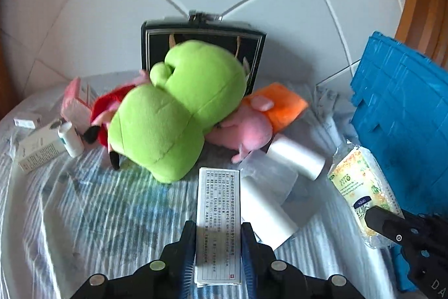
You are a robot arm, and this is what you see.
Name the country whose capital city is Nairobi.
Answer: Nairobi is the capital of Kenya.
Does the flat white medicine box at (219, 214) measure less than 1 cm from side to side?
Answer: no
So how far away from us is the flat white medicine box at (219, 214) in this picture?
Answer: 11.8 cm
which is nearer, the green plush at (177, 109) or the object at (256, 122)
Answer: the green plush
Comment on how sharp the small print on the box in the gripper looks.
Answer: Too blurry to read clearly
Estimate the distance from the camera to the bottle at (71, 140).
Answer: 27.1 cm
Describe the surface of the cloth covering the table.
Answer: The cloth is pale and wrinkled, with a striped look.
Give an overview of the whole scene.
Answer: Two dark gripper fingers hold a white box covered in small print above a cloth-covered surface. Behind it are plush toys, white cylindrical items and small boxes, with a black case against a tiled wall. A blue plastic crate stands on the right, near a second dark gripper holding a printed package.
